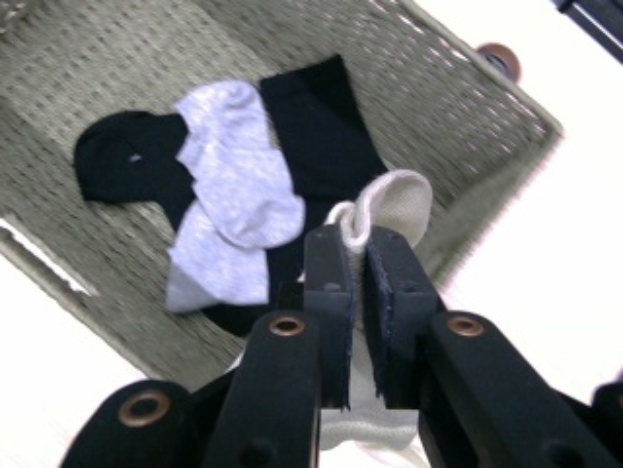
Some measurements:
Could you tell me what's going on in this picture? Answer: A black gripper is holding a whitish piece of fabric over a woven grey basket with black and light grey socks in it.
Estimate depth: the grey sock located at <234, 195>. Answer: 0.321 meters
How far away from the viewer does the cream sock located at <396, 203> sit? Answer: 0.155 meters
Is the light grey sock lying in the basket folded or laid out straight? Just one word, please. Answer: Folded
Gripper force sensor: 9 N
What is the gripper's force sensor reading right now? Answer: The gripper force sensor reads 9 N.
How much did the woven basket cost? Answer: The photo can't tell me that.
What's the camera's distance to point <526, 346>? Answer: 0.352 meters
